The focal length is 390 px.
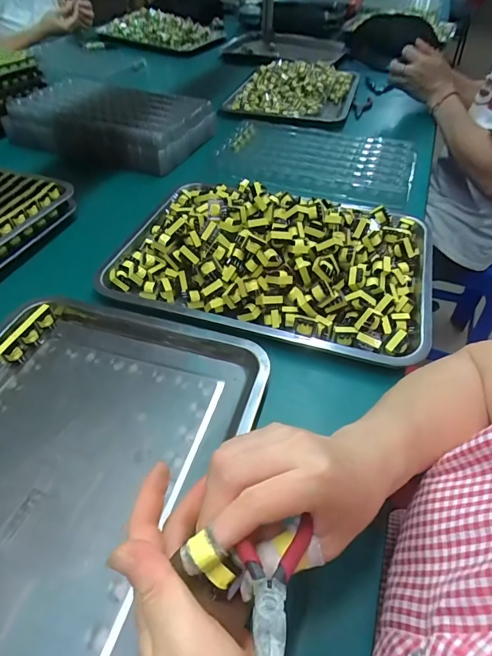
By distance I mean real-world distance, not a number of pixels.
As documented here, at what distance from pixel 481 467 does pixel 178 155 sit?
66.5 cm

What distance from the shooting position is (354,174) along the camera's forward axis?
2.146 feet

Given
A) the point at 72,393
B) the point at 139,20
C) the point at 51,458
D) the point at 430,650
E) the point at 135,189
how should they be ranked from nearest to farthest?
the point at 430,650 → the point at 51,458 → the point at 72,393 → the point at 135,189 → the point at 139,20

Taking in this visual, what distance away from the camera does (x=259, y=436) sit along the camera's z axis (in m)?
0.233

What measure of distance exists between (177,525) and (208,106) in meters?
0.758

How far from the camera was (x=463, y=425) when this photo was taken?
301 millimetres

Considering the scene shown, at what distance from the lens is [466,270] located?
1024 mm

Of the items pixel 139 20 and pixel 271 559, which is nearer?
pixel 271 559

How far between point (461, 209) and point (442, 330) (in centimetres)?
62.8

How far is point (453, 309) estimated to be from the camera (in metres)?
1.392

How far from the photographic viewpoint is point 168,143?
686 millimetres

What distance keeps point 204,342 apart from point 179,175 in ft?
1.347

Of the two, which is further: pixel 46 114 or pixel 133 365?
pixel 46 114

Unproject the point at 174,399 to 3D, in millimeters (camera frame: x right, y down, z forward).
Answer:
(-70, 70, 377)

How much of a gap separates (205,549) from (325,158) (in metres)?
0.664

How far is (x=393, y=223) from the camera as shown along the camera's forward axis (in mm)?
546

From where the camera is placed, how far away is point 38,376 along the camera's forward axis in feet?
1.288

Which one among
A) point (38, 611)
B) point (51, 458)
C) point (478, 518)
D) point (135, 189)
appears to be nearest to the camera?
point (478, 518)

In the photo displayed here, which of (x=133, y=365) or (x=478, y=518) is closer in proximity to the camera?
(x=478, y=518)

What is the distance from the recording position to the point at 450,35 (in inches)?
50.56

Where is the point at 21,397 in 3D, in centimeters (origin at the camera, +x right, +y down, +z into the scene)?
(-21.8, 6.8, 37.5)

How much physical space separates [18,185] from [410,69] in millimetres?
799

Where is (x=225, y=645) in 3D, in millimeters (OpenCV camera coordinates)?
(-9, 139, 170)
